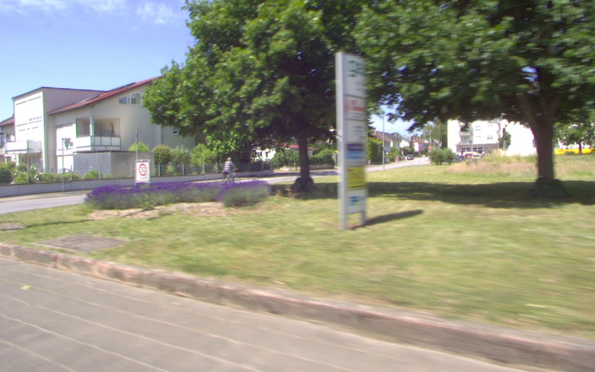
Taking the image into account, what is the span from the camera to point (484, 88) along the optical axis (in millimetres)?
8592

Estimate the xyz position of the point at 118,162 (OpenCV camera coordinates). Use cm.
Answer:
(-1264, -161, 2908)

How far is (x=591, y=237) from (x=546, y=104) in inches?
278

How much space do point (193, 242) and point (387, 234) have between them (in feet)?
9.68

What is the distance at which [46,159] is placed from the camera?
4104 centimetres

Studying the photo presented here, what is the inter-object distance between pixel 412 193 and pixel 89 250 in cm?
1073

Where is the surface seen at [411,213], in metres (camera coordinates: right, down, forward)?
(2.45, 0.56, 9.03)

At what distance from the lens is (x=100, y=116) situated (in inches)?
1462

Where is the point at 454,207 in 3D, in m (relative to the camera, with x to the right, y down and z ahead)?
(3.73, 0.48, 9.95)

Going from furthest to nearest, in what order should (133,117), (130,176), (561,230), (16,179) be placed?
(133,117) > (130,176) > (16,179) > (561,230)

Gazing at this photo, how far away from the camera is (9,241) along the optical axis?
6.95 meters

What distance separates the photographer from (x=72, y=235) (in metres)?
7.33

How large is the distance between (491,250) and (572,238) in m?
1.89

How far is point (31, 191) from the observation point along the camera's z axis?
22803mm

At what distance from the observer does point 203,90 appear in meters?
13.7

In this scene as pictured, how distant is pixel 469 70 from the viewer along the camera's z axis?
8.74 m

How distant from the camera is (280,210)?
33.3 feet

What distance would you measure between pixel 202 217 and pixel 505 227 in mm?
5955

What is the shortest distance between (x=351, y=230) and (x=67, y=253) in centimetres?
467

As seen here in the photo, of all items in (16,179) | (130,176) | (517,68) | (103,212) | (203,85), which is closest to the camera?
(517,68)

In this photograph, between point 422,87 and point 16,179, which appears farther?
point 16,179

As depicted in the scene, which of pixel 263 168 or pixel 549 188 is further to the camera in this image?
pixel 263 168

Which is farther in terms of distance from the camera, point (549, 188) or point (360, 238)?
point (549, 188)
